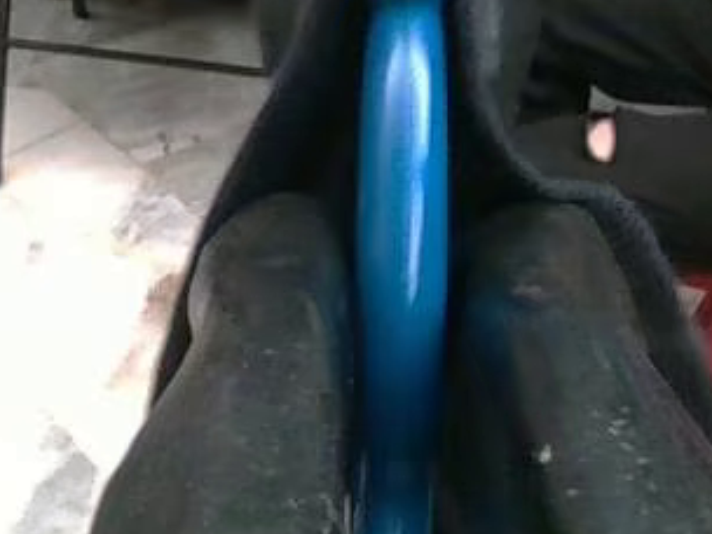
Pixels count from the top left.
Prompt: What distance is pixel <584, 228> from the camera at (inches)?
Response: Roughly 4 inches from the viewpoint.

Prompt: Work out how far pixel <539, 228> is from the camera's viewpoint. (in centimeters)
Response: Its depth is about 9 centimeters.

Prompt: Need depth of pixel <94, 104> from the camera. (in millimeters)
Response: 1304 millimeters from the camera.

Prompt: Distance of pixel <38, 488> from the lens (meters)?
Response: Around 0.91 meters.

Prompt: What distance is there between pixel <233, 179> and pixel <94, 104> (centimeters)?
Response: About 127 centimeters, straight-line.

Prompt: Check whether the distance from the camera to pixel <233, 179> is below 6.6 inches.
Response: Yes

